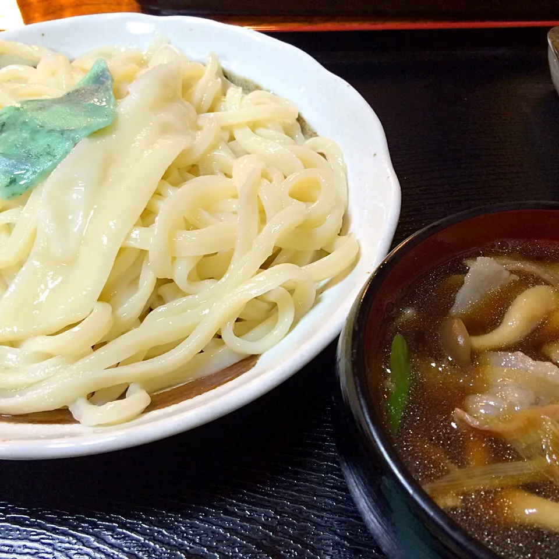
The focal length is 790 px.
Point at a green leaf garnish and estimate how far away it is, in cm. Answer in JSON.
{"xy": [399, 380], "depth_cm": 28.0}
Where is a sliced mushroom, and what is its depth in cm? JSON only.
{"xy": [456, 340], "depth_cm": 29.6}
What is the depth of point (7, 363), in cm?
37.8
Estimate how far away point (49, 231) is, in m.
0.381
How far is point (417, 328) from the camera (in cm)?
29.9
